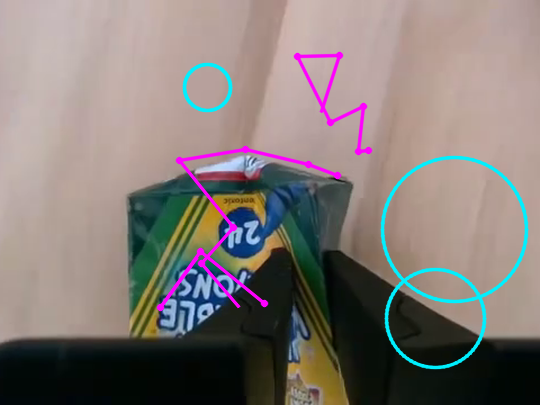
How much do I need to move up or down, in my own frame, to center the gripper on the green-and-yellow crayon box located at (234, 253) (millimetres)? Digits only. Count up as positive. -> 9
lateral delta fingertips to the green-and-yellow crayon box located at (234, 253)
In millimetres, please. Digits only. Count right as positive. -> -21
